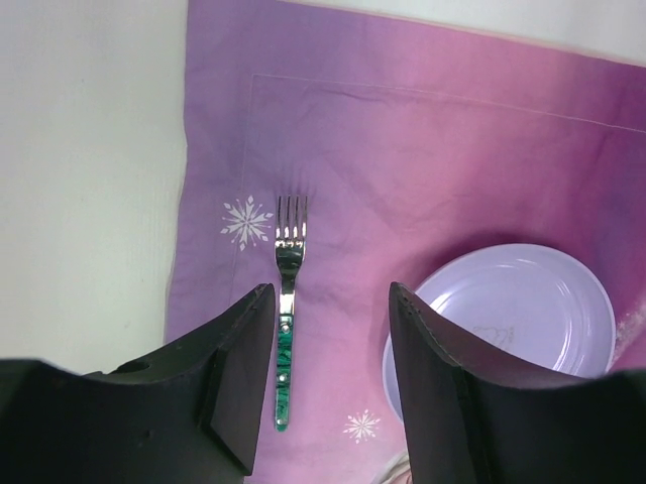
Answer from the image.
<question>How much further from the camera does the spot at (x=343, y=377) appear to be than the spot at (x=511, y=53)? Use inches. Format: JSON</question>
<answer>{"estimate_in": 2.0}</answer>
<question>What depth does the camera see the spot at (x=348, y=23) at? Use inches. Format: JSON</question>
<answer>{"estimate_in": 11.2}</answer>
<question>From where this photo was taken, how far away is the spot at (x=267, y=449)? Use inches. Format: JSON</question>
<answer>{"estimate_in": 14.1}</answer>
<question>What's the distance to the spot at (x=552, y=22) from the camera position? Use inches. Format: JSON</question>
<answer>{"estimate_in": 11.6}</answer>
<question>Estimate the camera's range to the spot at (x=182, y=245). Use inches. Format: JSON</question>
<answer>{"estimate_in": 12.2}</answer>
<question>For this image, determine the depth of the spot at (x=108, y=23). Use inches. Format: JSON</question>
<answer>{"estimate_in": 10.8}</answer>
